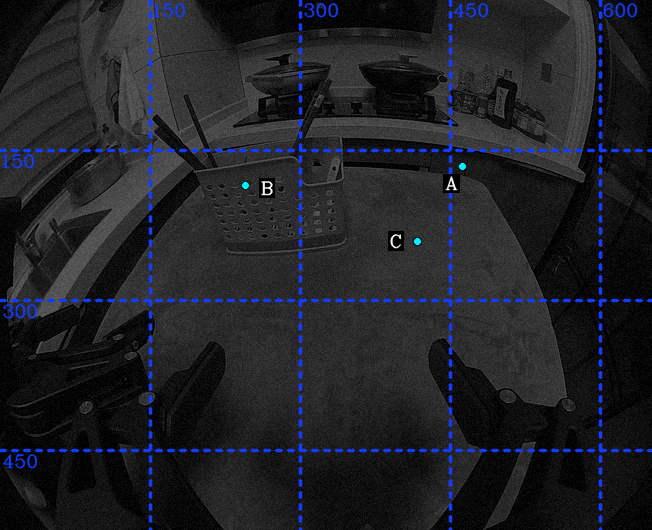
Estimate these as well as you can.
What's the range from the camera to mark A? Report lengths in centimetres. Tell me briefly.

It's about 64.7 centimetres away.

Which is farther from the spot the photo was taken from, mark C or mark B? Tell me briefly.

Mark C, I'd say.

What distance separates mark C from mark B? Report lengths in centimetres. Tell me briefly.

approx 25.1 centimetres

